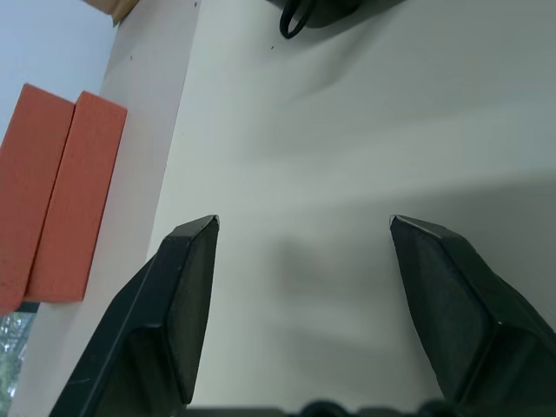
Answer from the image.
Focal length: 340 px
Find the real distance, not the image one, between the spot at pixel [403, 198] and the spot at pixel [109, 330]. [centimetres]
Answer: ~8.0 cm.
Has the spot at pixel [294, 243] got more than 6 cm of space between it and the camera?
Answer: Yes.
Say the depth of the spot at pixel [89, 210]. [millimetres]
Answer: ~342 mm.
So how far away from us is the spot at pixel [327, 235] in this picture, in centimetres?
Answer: ~11.4 cm.
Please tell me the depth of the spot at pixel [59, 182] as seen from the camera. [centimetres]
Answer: ~33.2 cm.
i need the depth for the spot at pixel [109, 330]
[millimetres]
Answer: ~61 mm.
